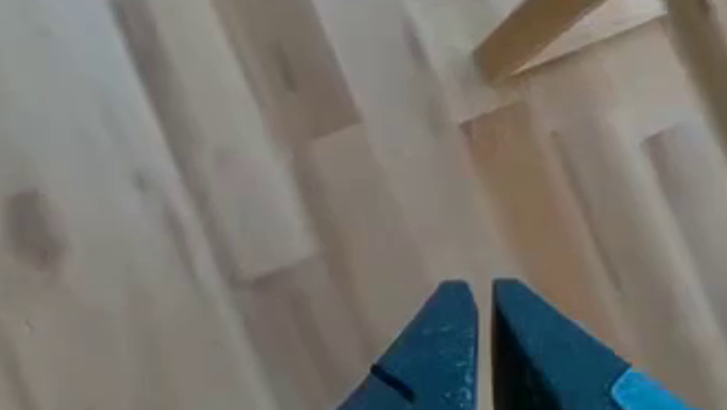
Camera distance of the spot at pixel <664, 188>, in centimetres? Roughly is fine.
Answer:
37 cm
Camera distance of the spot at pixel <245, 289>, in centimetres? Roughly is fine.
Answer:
33 cm
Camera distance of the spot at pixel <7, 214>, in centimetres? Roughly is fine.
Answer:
31 cm
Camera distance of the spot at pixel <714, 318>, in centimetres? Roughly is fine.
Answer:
37 cm
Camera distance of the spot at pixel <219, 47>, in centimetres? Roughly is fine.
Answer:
34 cm
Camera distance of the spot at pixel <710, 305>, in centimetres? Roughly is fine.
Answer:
37 cm
